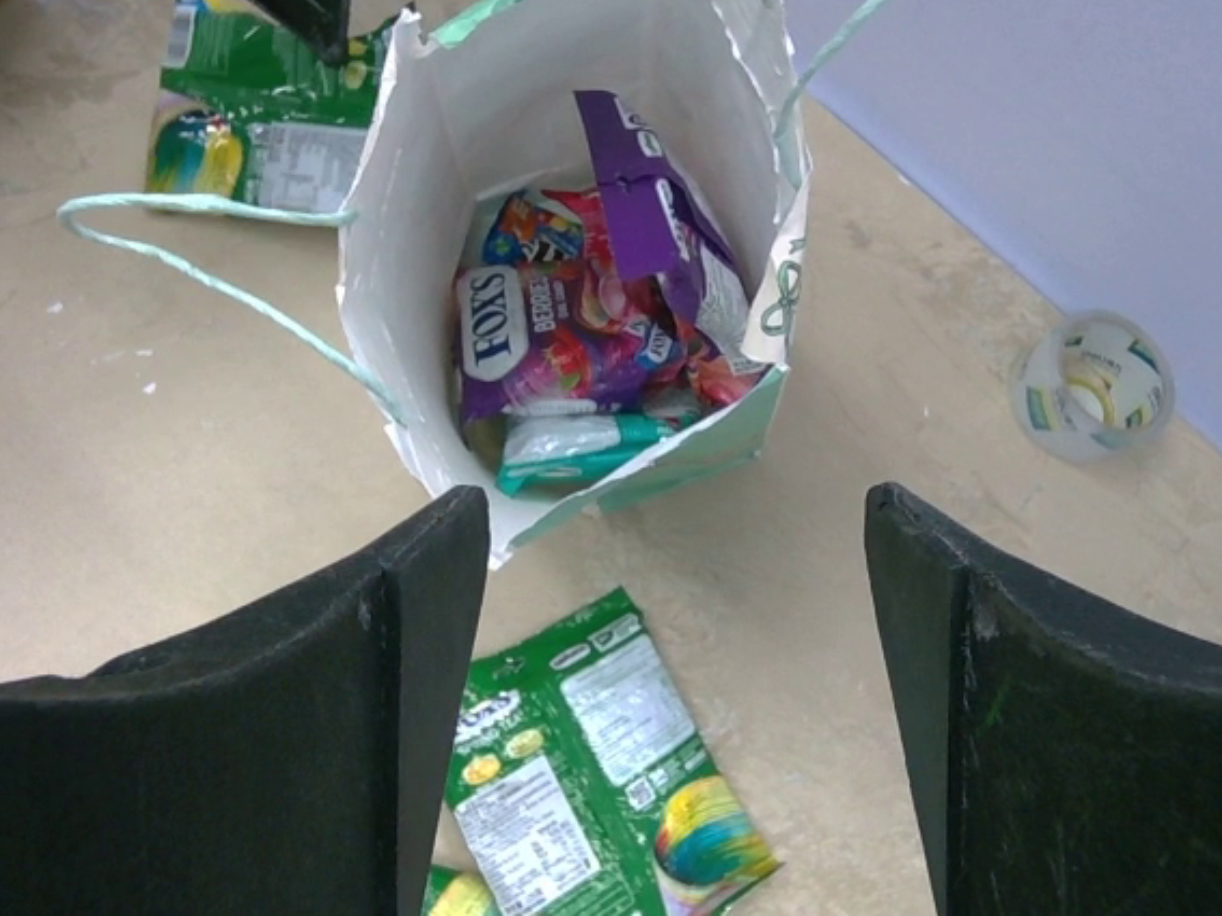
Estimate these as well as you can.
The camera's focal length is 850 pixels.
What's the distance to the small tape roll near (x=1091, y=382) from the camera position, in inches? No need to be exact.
Estimated at 23 in.
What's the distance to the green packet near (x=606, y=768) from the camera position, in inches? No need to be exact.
Estimated at 16 in.
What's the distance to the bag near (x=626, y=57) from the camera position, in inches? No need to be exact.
Estimated at 16 in.
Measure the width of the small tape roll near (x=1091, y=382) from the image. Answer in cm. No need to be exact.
About 10 cm, judging by the image.
